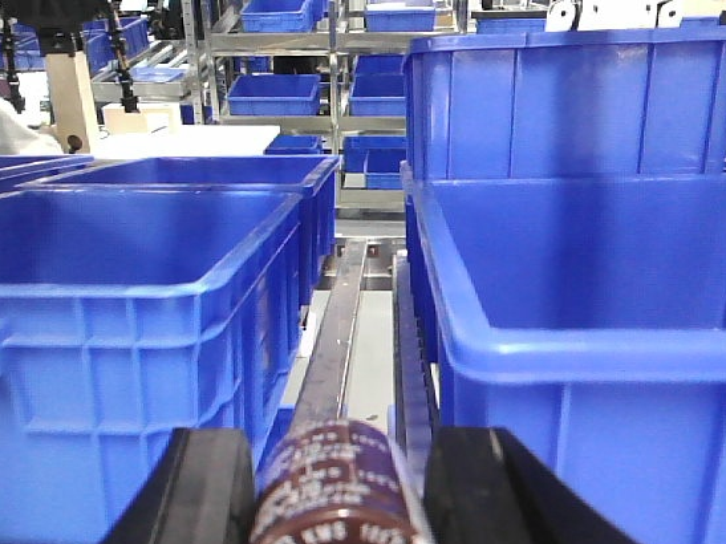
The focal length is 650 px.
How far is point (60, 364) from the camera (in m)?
0.336
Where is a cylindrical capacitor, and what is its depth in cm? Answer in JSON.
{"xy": [341, 539], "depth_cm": 9.0}
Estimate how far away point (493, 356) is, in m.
0.255
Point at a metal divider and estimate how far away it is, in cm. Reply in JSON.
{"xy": [353, 319], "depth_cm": 75.0}
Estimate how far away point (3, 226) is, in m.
0.680
